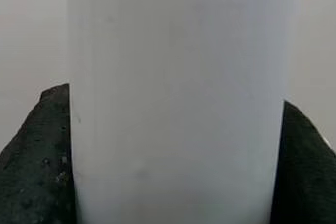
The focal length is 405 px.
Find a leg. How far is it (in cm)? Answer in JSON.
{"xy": [180, 73], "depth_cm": 5.5}
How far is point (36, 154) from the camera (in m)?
0.07
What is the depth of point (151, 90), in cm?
5.6
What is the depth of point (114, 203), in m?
0.06
